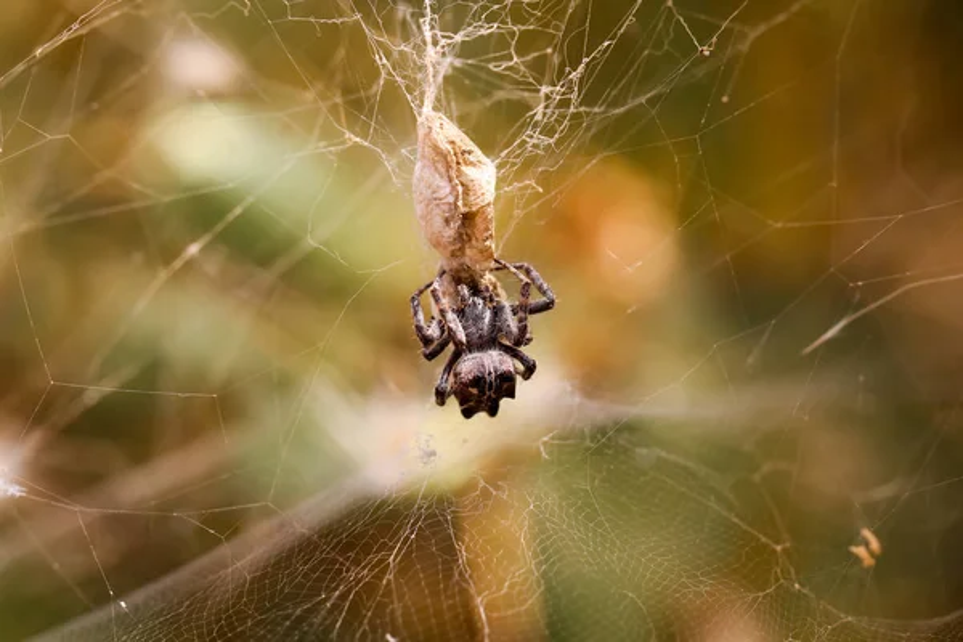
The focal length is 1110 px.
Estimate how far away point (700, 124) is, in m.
0.097
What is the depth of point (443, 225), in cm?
7.4
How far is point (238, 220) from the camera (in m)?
0.093
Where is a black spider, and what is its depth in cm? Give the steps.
Location: (480, 337)
Endpoints: (463, 416), (504, 262)
Size in pixels = √((504 - 463)² + (416 - 262)²) = 159 px
True size ≈ 1.2 cm
Distance = focal length × true size / size in pixels = 1110 × 1.2 / 159 = 8.4 cm
